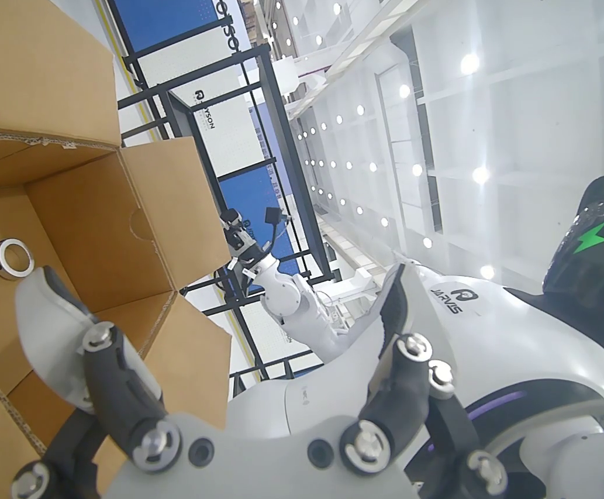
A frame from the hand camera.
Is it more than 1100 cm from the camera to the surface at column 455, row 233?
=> no
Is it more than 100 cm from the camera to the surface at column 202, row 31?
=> yes
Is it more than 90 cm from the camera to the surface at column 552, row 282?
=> no
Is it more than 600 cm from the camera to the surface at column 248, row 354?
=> no
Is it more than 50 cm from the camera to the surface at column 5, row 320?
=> no
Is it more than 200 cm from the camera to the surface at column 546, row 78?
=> yes
